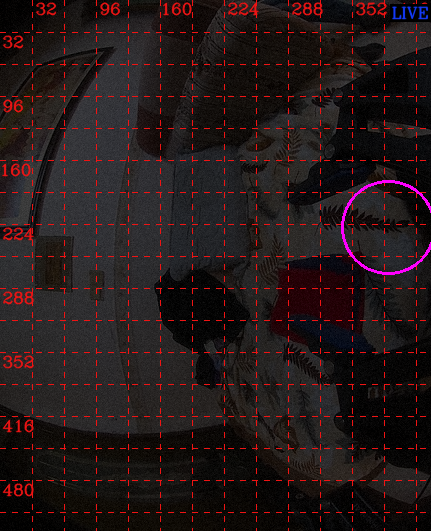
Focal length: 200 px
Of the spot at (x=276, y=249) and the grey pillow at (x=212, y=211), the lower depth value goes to the spot at (x=276, y=249).
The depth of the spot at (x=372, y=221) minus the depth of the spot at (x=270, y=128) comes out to -28 centimeters.
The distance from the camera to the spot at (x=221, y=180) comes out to 79 centimeters.
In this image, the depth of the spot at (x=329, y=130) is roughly 38 centimeters.
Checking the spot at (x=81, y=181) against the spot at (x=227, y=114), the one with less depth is the spot at (x=227, y=114).
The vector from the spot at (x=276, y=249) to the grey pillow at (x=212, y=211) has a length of 31 centimeters.
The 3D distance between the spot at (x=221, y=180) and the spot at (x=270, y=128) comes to 30 centimeters.
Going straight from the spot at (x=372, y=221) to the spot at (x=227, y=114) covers 64 centimeters.
